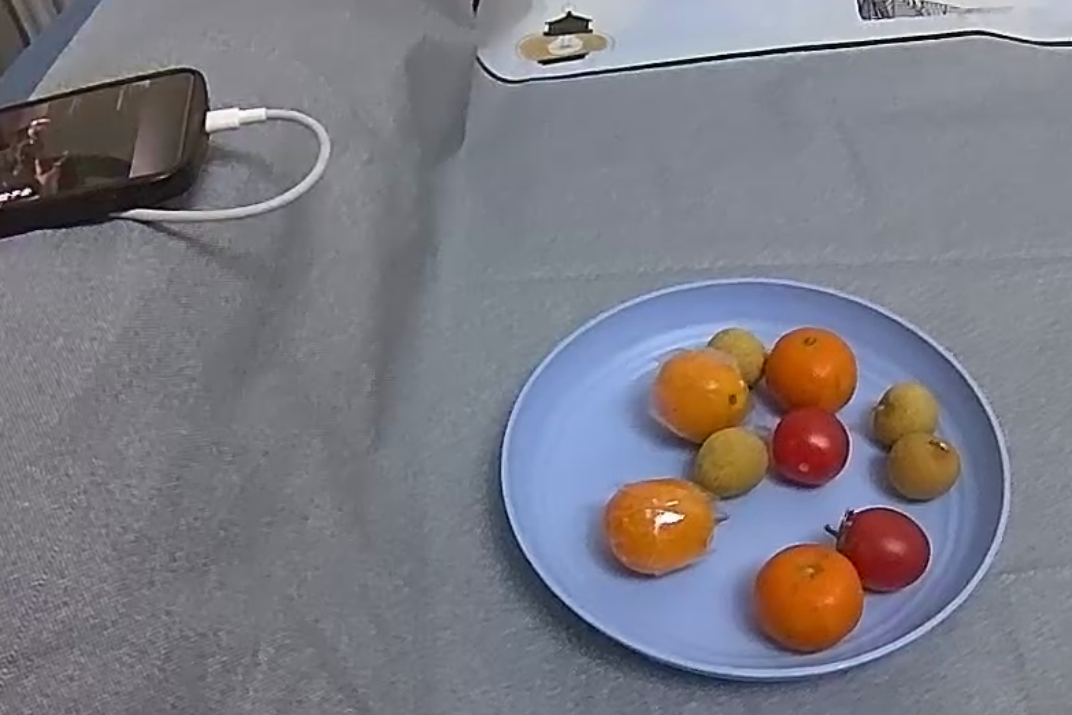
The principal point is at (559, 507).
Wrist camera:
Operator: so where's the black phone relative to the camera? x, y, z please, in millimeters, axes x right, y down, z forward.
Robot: (-157, -118, 326)
